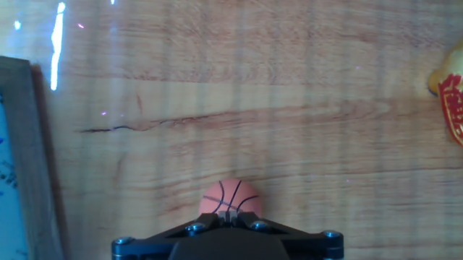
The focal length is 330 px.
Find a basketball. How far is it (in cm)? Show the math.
Pixel: (230, 196)
Edges: (203, 195), (260, 198)
Span in the image = sqrt((260 - 203)**2 + (198 - 195)**2) = 57 px
Physical span ~ 5.8 cm
Depth = focal length * physical span / span in the image = 330 * 5.8 / 57 = 33.6 cm
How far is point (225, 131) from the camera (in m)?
0.36
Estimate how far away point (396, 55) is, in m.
0.38
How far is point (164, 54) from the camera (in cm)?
36.4
